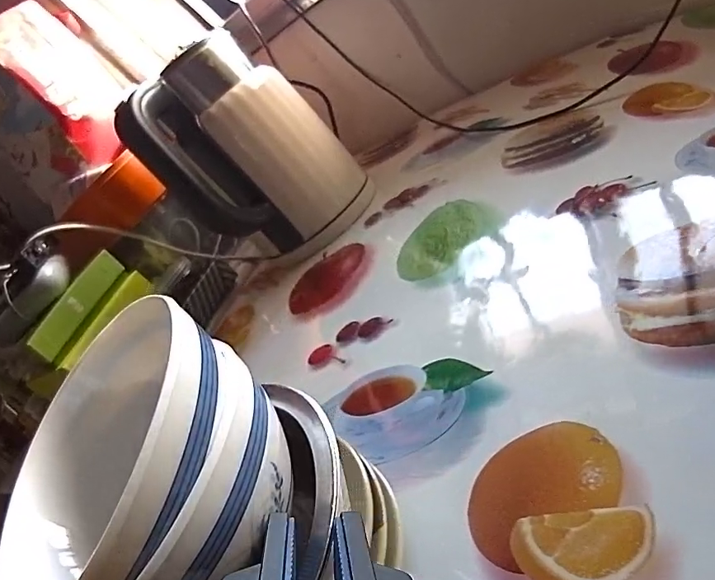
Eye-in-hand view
- When you look at this picture and think about how far things are from the camera, which would you say is nearer, the spot at pixel column 39, row 170 or the spot at pixel column 251, row 81? Tell me briefly.
- Going with the spot at pixel column 251, row 81.
- The spot at pixel column 701, row 286 or the spot at pixel column 491, row 110, farther from camera? Answer in a sentence.
- The spot at pixel column 491, row 110 is farther.
- I'd like to know which is nearer the camera: the spot at pixel column 399, row 67 or the spot at pixel column 61, row 555. Answer in a sentence.
- The spot at pixel column 61, row 555 is closer.
- how far away is the spot at pixel column 8, row 84 from the camera in this shot
Roughly is fine. Tell me briefly.
- Roughly 21 inches from the viewpoint.
- Estimate, in the real 3D scene, the distance from the spot at pixel column 701, row 286 to the spot at pixel column 61, row 555. Roughly is fine. Answer in a sentence.
- The distance is about 11 inches.
- How far off is the spot at pixel column 8, row 84 from the spot at pixel column 39, row 170? Roughly is fine. Tell me briefly.
- Roughly 6 inches.
